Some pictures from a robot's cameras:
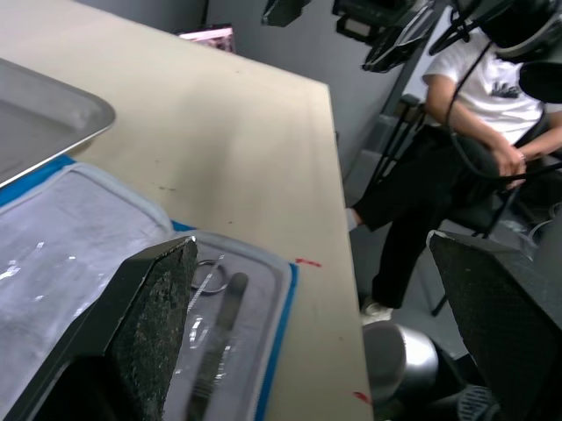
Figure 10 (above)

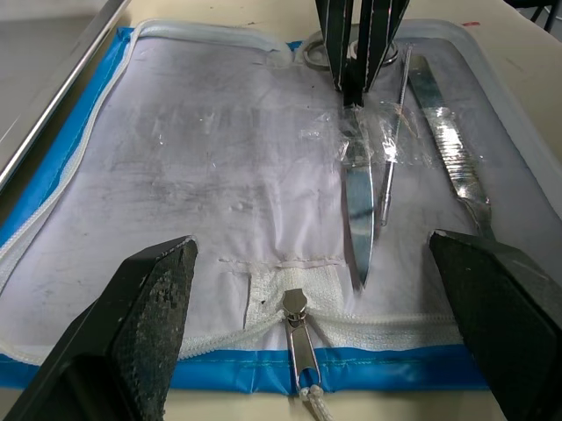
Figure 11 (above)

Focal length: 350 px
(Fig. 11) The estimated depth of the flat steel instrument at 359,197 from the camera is 115 mm.
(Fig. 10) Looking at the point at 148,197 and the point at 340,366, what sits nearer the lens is the point at 340,366.
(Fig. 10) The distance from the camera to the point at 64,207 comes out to 223 mm.
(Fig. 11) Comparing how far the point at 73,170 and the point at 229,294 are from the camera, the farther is the point at 73,170.
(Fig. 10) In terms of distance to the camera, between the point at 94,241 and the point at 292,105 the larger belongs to the point at 292,105.
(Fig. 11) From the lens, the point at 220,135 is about 140 mm away.
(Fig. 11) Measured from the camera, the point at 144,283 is 66 mm away.
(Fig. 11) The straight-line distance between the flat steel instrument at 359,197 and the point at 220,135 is 62 mm.
